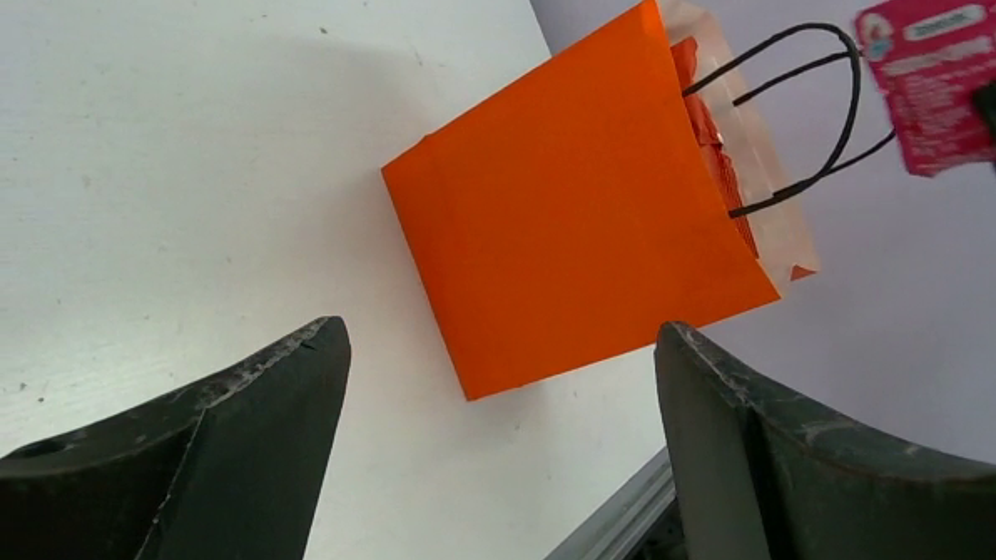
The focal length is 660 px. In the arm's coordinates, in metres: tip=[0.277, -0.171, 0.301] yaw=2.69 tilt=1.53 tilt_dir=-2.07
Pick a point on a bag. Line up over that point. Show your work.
Bag: pixel (562, 213)
Going straight down, the gripper lands at: (52, 529)
Offset right in the picture: about 0.176 m
Offset up in the picture: about 0.212 m
Picture right, in the arm's axes = (cos(yaw), sin(yaw)) = (cos(2.69), sin(2.69)) = (-0.900, 0.436)
Picture up, in the arm's axes = (-sin(yaw), cos(yaw)) = (-0.436, -0.900)
Move = offset right * picture right + offset up * picture up = 0.176 * (-0.900, 0.436) + 0.212 * (-0.436, -0.900) = (-0.251, -0.114) m
New position = tip + move = (0.277, -0.171) + (-0.251, -0.114) = (0.026, -0.285) m
Length of the move = sqrt((-0.251)^2 + (-0.114)^2) = 0.276 m
Lined up before the move (within 0.02 m)? 0.276 >= 0.02, so no
